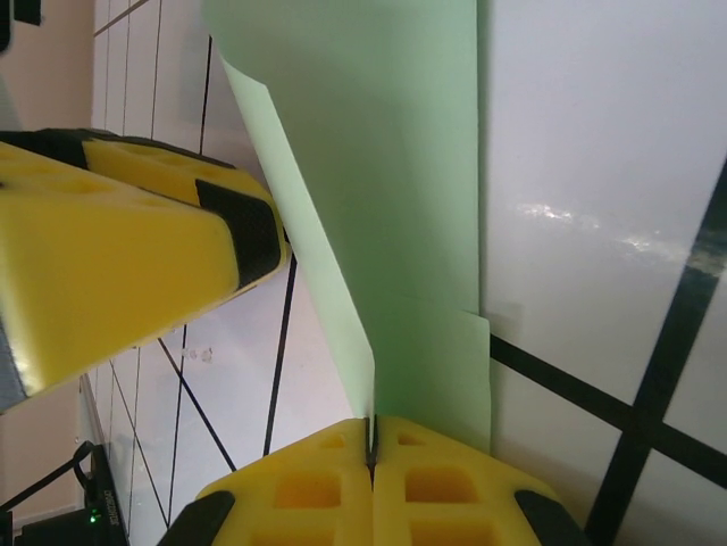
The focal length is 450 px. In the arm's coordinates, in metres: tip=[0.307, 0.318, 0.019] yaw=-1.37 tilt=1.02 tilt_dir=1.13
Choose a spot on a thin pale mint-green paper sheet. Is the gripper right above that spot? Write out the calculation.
Thin pale mint-green paper sheet: pixel (354, 90)
Going straight down, the gripper lands at: (405, 435)
Offset right in the image ≈ -0.006 m
Offset up in the image ≈ 0.079 m
Image right, in the arm's axes = (cos(yaw), sin(yaw)) = (cos(-1.37), sin(-1.37)) = (0.199, -0.980)
Image up, in the arm's axes = (-sin(yaw), cos(yaw)) = (0.980, 0.199)
Move = offset right * image right + offset up * image up = -0.006 * (0.199, -0.980) + 0.079 * (0.980, 0.199) = (0.076, 0.022) m
New position = tip + move = (0.307, 0.318) + (0.076, 0.022) = (0.383, 0.340) m
Length of the move = sqrt(0.076^2 + 0.022^2) = 0.079 m
Lined up (within 0.02 m)? 0.079 >= 0.02, so no
